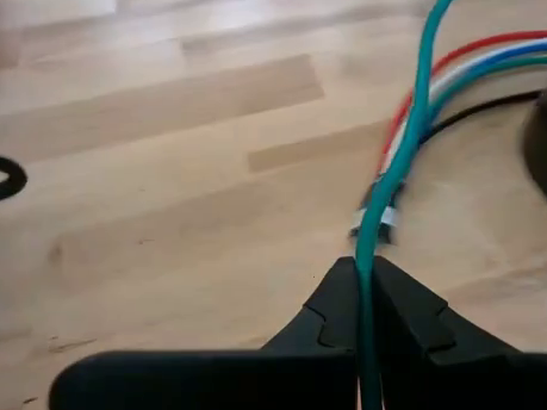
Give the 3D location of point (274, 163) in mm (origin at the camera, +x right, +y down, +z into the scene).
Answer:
(1, -23, 222)

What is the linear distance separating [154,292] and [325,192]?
0.100 metres

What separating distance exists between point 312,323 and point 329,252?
0.128 meters

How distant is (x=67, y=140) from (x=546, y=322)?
27.7 centimetres

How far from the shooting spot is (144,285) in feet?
0.632

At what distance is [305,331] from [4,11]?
14.36 inches

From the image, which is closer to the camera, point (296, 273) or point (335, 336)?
point (335, 336)

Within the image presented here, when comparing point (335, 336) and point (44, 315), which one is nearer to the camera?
point (335, 336)

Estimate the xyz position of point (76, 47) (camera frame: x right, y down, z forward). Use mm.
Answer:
(-137, -111, 288)

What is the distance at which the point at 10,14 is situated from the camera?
0.312m

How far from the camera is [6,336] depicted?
0.187 metres

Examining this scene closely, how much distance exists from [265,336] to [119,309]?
7.0 centimetres

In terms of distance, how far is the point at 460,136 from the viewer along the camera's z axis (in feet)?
0.722

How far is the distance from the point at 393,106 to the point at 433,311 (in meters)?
0.194

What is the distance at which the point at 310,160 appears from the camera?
222mm

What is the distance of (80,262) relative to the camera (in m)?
0.202

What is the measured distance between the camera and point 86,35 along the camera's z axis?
0.294 meters

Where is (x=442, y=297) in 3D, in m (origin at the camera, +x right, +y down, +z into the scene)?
(0.080, 0.044, 0.174)

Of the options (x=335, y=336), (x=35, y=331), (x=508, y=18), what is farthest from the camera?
(x=508, y=18)

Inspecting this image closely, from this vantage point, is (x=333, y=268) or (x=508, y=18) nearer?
(x=333, y=268)

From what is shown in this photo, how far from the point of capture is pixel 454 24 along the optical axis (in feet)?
0.897

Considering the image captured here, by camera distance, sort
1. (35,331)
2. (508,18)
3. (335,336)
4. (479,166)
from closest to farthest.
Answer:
(335,336)
(35,331)
(479,166)
(508,18)

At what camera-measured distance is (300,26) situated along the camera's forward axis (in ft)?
0.930
